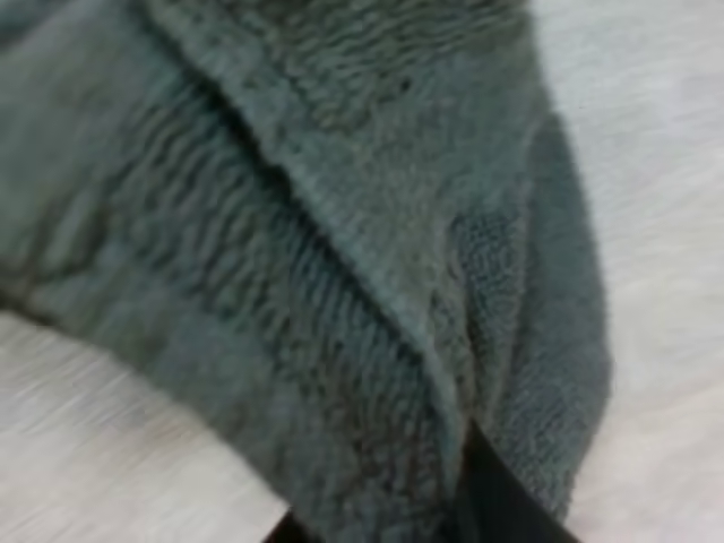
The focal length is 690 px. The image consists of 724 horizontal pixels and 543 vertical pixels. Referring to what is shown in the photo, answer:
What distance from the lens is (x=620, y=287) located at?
22.7cm

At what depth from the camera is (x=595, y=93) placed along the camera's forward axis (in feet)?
0.683

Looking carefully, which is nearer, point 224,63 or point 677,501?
point 224,63

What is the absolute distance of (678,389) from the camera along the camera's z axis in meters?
0.255

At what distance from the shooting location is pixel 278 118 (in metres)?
0.122

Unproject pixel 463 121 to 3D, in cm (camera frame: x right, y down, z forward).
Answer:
(1.8, -3.3, 14.0)

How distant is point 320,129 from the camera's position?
0.126 meters

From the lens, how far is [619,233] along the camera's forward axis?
0.226 meters

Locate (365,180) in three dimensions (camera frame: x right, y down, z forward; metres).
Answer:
(-0.002, -0.019, 0.127)

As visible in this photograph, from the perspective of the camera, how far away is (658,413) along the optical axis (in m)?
0.255

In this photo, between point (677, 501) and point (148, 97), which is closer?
point (148, 97)

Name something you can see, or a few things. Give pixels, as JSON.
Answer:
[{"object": "towel", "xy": [341, 259]}]

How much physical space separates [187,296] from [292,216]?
0.023 meters

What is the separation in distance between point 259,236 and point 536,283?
64 mm

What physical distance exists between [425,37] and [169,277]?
0.066 metres

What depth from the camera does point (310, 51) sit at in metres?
0.126

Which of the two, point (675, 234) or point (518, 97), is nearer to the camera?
point (518, 97)

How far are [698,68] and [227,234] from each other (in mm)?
174
